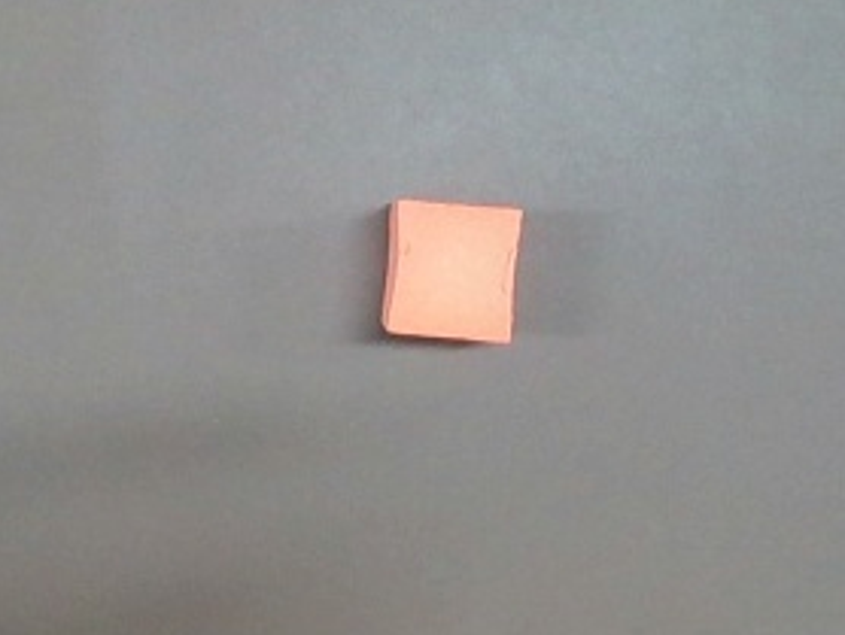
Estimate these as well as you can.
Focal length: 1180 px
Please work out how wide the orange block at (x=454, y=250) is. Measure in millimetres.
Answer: 59 mm
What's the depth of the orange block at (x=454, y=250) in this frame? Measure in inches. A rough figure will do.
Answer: 22 in
